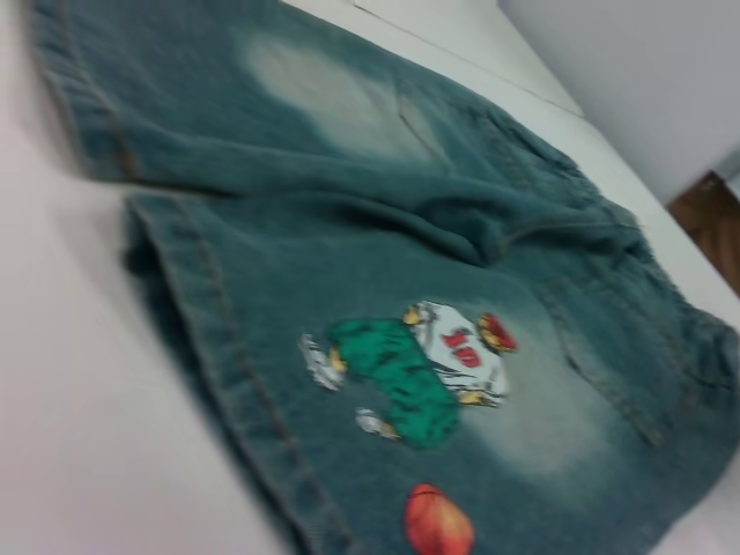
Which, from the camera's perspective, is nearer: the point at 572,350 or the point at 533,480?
the point at 533,480

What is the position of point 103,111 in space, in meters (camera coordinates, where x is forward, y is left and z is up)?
(0.254, 0.092, 0.061)

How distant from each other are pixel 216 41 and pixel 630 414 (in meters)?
0.31

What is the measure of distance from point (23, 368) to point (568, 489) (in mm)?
234

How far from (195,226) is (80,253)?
41mm

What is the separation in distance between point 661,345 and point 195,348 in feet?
1.26

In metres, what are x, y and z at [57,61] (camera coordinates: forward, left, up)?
(0.273, 0.117, 0.084)

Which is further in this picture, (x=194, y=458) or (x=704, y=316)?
(x=704, y=316)

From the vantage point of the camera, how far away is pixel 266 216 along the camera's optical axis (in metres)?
0.29

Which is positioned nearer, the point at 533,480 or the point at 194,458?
the point at 194,458

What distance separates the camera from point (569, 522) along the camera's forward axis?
0.30 m

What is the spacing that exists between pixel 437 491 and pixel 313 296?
0.09 meters

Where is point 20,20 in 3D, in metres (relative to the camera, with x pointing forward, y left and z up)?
(0.281, 0.135, 0.103)

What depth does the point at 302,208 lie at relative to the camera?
1.024 ft

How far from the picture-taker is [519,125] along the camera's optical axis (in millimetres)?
628

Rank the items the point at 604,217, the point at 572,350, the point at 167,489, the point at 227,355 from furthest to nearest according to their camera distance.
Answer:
the point at 604,217 → the point at 572,350 → the point at 227,355 → the point at 167,489

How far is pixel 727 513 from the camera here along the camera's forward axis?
0.42 meters

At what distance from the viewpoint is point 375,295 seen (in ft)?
1.03

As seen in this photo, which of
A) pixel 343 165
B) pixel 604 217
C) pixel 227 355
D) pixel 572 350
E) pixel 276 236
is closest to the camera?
pixel 227 355

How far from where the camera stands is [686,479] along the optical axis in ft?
1.30

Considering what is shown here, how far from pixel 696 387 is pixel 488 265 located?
20.7cm

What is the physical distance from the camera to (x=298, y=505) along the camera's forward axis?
0.704 feet

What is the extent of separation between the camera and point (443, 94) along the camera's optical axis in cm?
56.7
